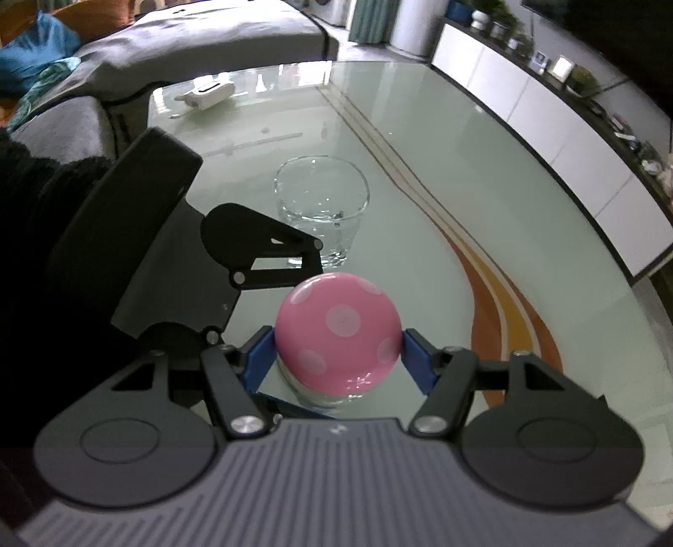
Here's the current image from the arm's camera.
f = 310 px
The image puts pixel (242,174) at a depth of 40.2 centimetres.
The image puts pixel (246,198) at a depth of 38.0 centimetres.
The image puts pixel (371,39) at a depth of 226.2 centimetres.
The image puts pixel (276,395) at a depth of 26.0 centimetres.
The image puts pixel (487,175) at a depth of 48.9 centimetres.
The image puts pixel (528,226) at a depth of 43.4 centimetres.
